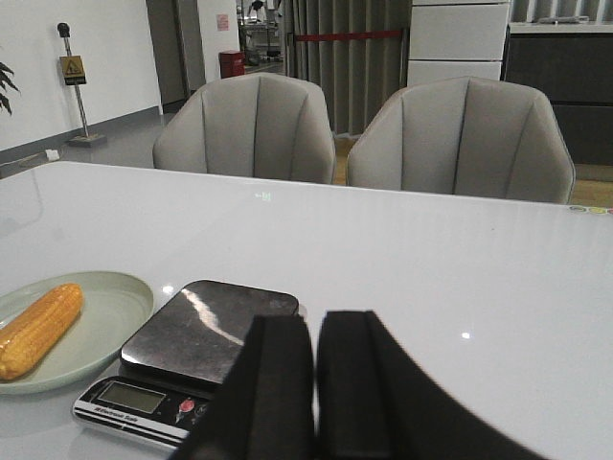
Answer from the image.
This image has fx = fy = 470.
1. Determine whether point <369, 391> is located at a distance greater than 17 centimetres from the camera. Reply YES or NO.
NO.
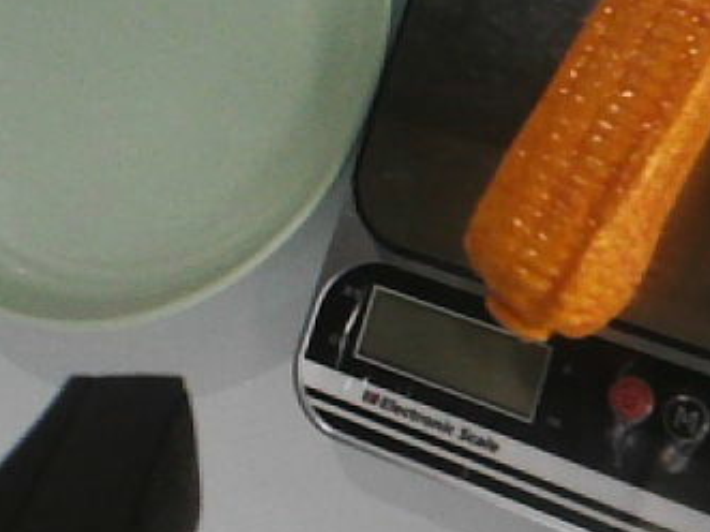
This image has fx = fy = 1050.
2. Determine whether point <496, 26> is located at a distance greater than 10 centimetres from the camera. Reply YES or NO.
YES.
